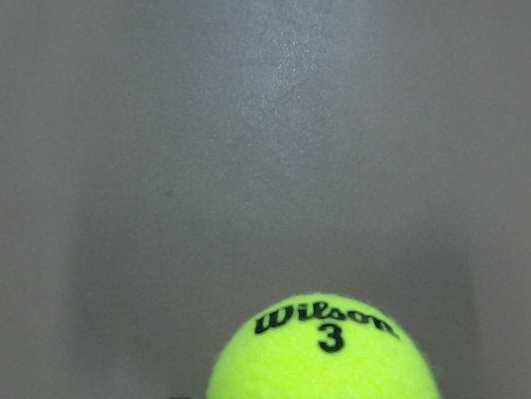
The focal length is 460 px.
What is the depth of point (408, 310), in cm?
18.6
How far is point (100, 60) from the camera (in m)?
0.20
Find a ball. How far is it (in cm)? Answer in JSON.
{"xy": [316, 346], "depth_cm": 12.6}
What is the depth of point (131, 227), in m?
0.18
